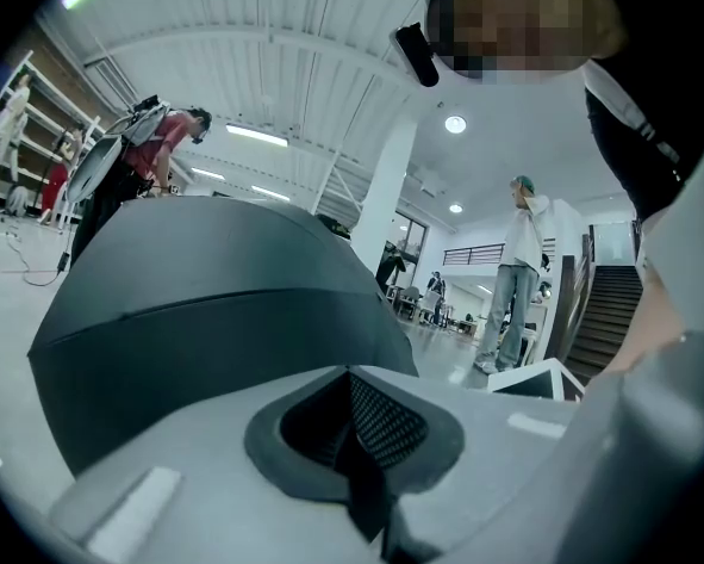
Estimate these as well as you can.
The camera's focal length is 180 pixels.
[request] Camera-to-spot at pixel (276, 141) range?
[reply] 7.8 feet
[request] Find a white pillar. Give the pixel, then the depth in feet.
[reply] (379, 204), 5.3 feet
